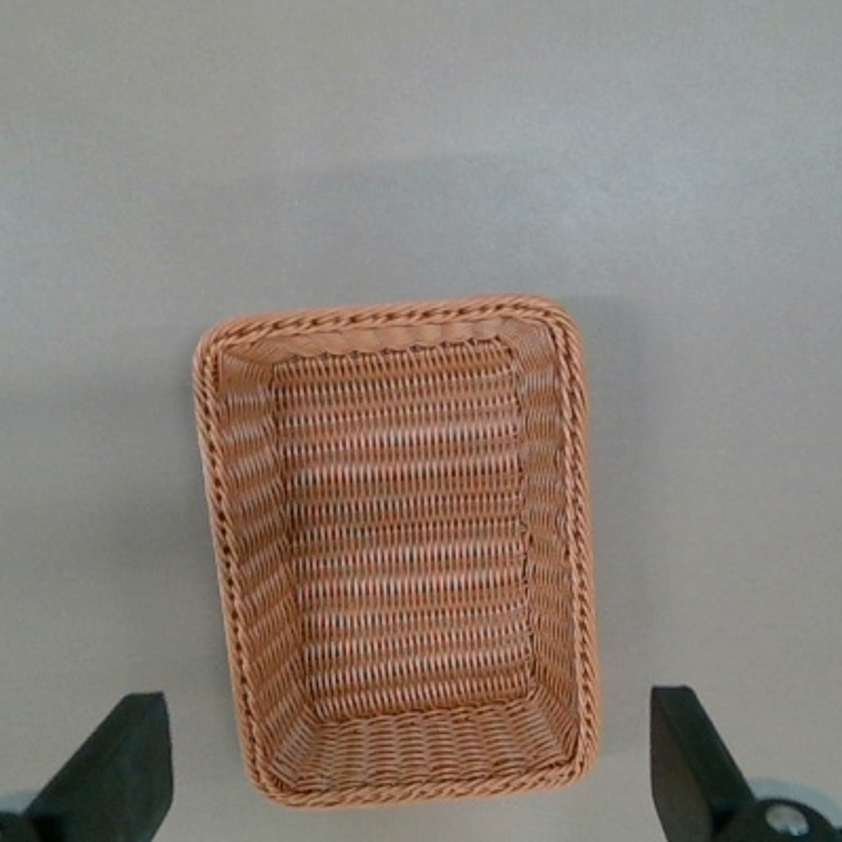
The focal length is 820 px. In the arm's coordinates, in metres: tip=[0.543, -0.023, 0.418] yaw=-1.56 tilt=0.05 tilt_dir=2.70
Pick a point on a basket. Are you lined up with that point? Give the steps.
Basket: at (397, 446)
Spot straight below the gripper: (456, 399)
Gap right in the picture ≈ -0.041 m
Gap up in the picture ≈ -0.033 m
Picture right, in the arm's axes = (cos(yaw), sin(yaw)) = (cos(-1.56), sin(-1.56)) = (0.011, -1.000)
Picture up, in the arm's axes = (-sin(yaw), cos(yaw)) = (1.000, 0.011)
Move = gap right * picture right + gap up * picture up = -0.041 * (0.011, -1.000) + (-0.033) * (1.000, 0.011) = (-0.033, 0.041) m
Goal = tip + move = (0.543, -0.023) + (-0.033, 0.041) = (0.510, 0.018) m
Length of the move = sqrt((-0.033)^2 + 0.041^2) = 0.053 m
Lined up (within 0.02 m)? 0.053 >= 0.02, so no
